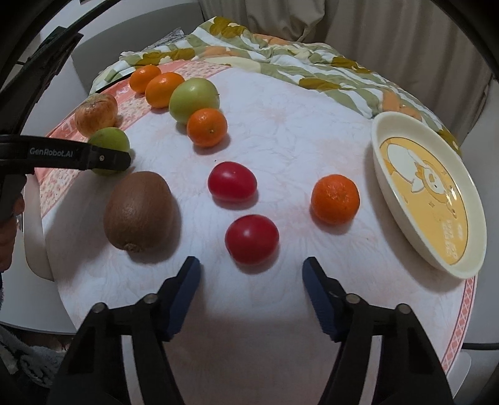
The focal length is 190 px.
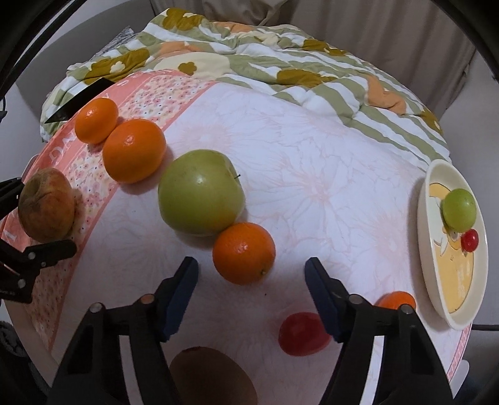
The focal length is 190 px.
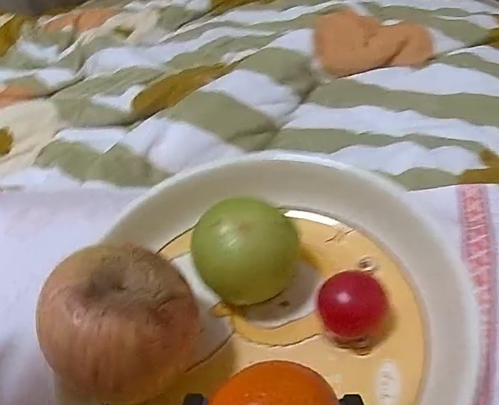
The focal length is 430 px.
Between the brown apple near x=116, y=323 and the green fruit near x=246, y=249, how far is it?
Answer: 0.064 m
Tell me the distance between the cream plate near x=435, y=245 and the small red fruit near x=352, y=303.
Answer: 0.050 m
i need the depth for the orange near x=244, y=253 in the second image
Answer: 0.096 m
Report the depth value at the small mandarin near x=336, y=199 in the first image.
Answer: 0.104 m
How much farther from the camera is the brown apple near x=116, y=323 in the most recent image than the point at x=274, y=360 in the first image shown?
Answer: 0.058 m
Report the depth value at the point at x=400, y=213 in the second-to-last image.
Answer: 0.143 m
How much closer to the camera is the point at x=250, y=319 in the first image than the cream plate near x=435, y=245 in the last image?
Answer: 0.085 m
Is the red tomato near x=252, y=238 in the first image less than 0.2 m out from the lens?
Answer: yes
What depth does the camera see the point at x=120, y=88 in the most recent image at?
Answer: 0.763 m
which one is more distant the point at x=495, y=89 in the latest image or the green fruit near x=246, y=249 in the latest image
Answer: the point at x=495, y=89 in the latest image
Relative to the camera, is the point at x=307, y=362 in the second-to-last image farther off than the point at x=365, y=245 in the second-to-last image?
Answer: no
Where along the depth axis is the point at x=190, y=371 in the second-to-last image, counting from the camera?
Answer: 0.073 m
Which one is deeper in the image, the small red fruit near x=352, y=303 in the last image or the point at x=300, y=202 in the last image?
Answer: the point at x=300, y=202 in the last image
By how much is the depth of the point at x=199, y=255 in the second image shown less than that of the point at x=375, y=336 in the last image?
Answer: 0.056 m
